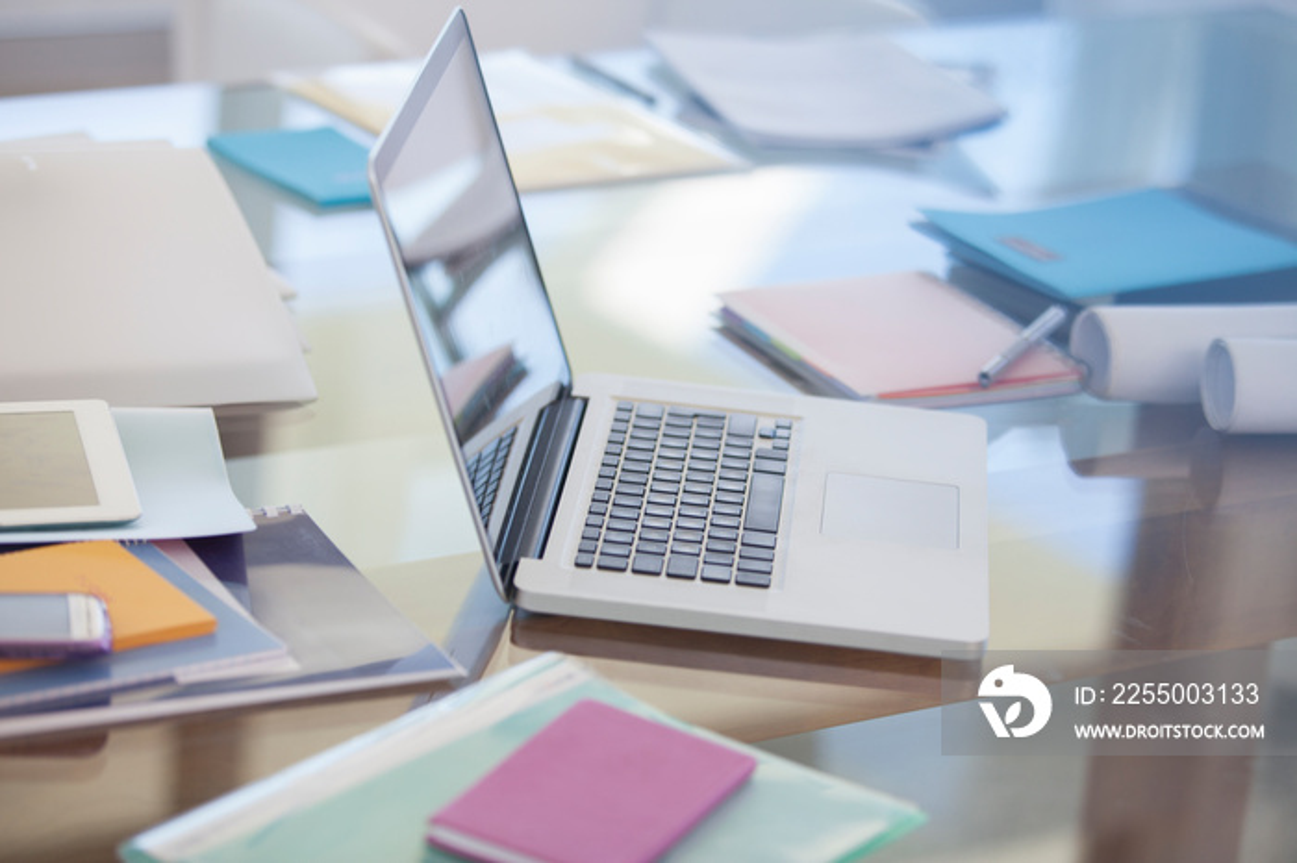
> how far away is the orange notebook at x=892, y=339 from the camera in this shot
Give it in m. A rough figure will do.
The estimated depth of the orange notebook at x=892, y=339 from the camera is 1.53 metres.
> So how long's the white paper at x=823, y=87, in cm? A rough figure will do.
Taking its longest dimension, the white paper at x=823, y=87 measures about 33 centimetres.
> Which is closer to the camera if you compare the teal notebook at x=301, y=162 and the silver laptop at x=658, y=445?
Comparing the teal notebook at x=301, y=162 and the silver laptop at x=658, y=445, the smaller distance from the camera belongs to the silver laptop.
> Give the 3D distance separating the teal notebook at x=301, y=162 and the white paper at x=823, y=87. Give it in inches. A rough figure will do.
The segment joining the teal notebook at x=301, y=162 and the white paper at x=823, y=87 has a length of 21 inches.
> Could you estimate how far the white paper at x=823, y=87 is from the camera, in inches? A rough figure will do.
The white paper at x=823, y=87 sits 80 inches from the camera.
